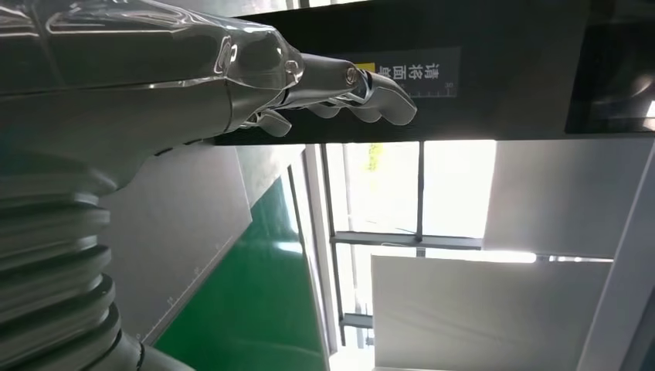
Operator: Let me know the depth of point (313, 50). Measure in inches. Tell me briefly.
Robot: Along the camera's viewing axis, point (313, 50) is 15.8 in out.
